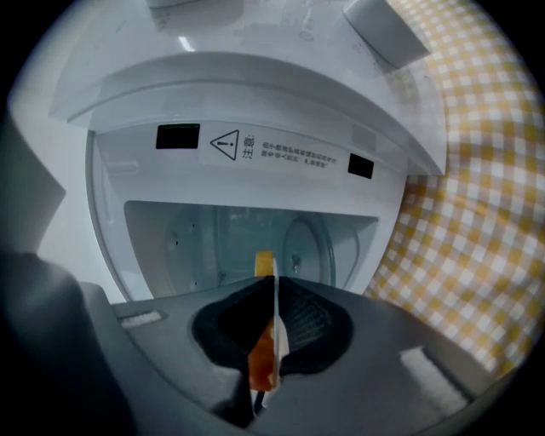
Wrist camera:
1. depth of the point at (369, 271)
~11.6 centimeters
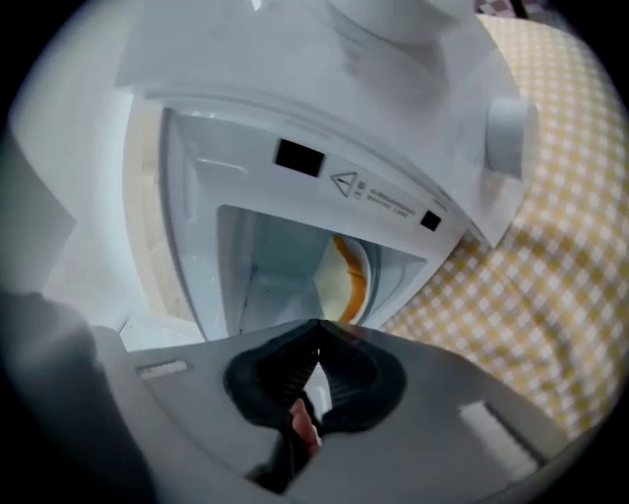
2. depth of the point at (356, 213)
~9.3 centimeters
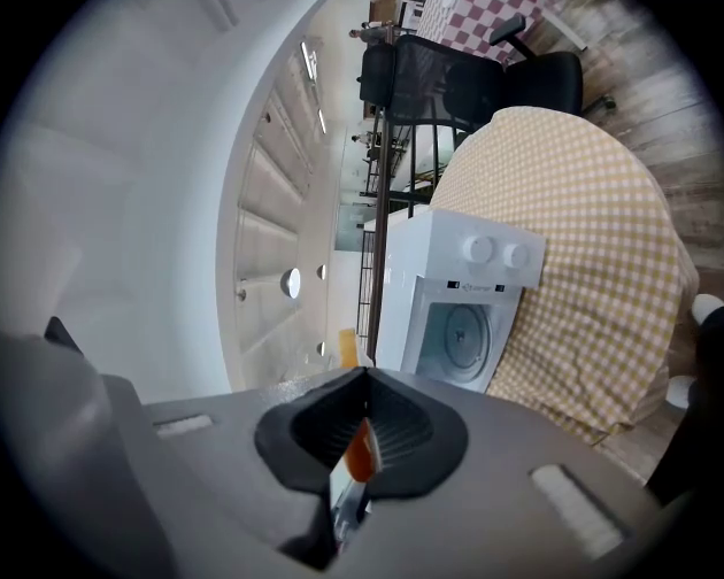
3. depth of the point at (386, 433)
~8.3 centimeters
